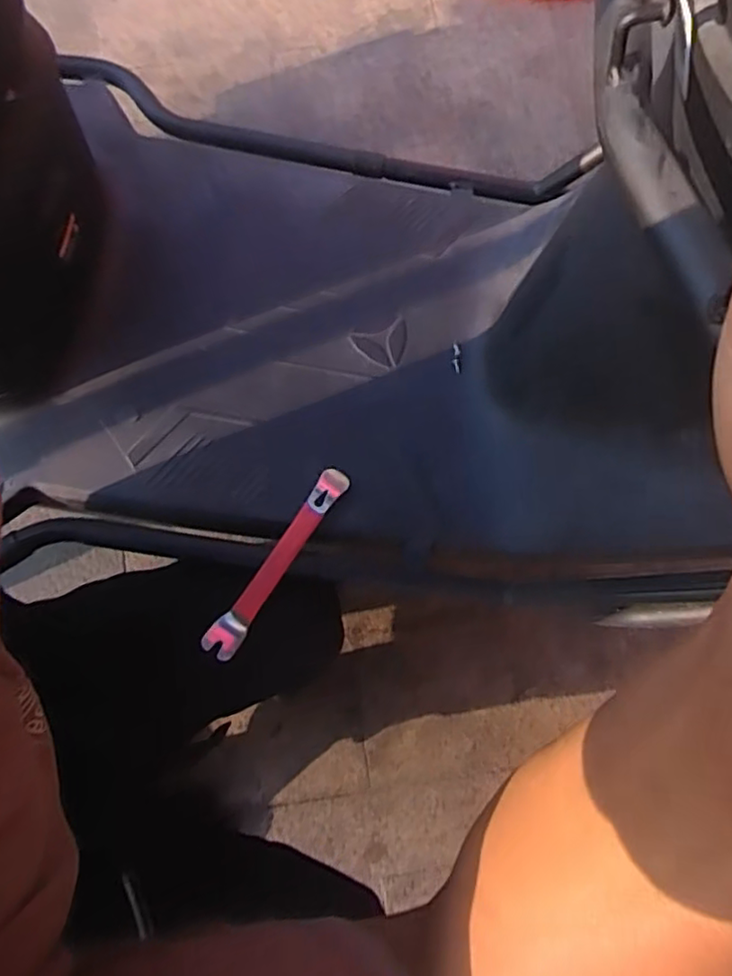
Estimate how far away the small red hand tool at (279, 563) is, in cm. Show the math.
Edges: (344, 474), (215, 650)
Real size across the line of sight ≈ 20.5 cm
Size in pixels = √((344 - 215)² + (650 - 474)²) = 218 px
Focal length ≈ 660 px
Depth = focal length × real size / size in pixels = 660 × 20.5 / 218 = 62.1 cm
